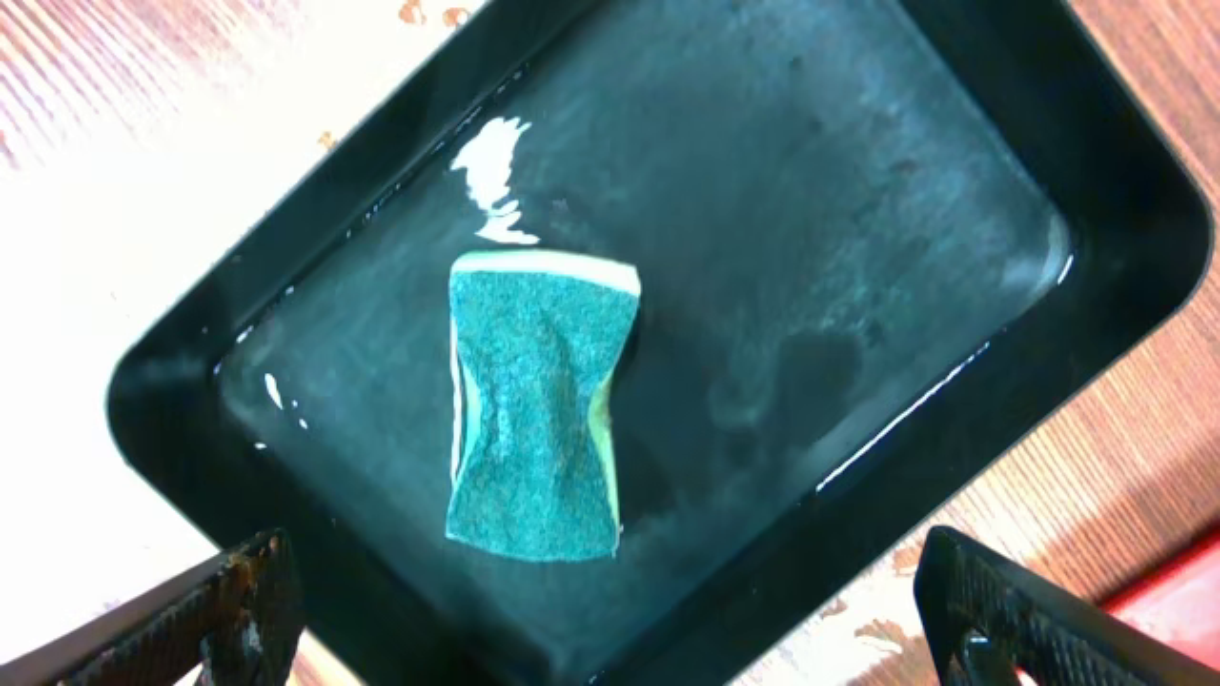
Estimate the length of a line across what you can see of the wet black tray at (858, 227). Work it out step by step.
Physical span ≈ 18.8 cm
Edges: (443, 46), (870, 561)
Span in pixels = √((870 − 443)² + (561 − 46)²) = 669 px
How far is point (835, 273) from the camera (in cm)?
20.8
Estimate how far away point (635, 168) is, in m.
0.201
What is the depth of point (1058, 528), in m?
0.227
